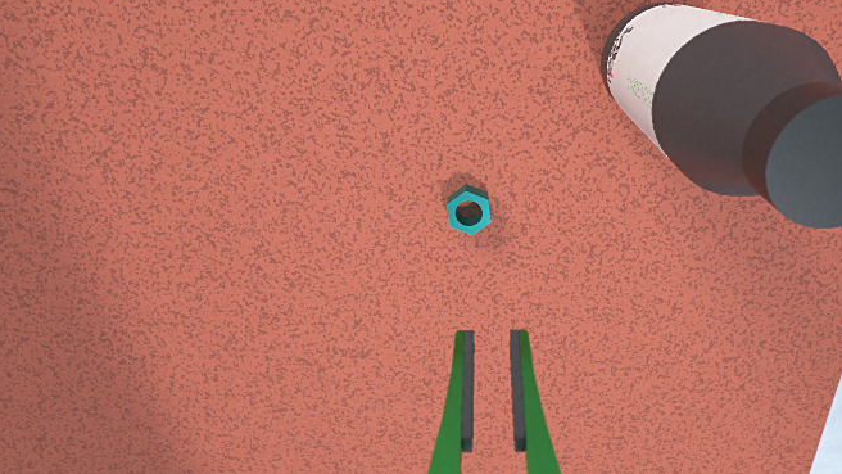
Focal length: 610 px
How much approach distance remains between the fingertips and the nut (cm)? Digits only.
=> 13.2
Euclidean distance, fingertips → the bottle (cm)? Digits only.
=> 8.1
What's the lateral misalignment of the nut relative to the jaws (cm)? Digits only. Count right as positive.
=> -0.8
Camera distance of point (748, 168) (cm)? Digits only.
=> 13.8
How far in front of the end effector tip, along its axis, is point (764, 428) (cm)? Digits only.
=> 11.1
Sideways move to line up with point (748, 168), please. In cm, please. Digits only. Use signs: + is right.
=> +5.8
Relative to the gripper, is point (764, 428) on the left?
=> nope
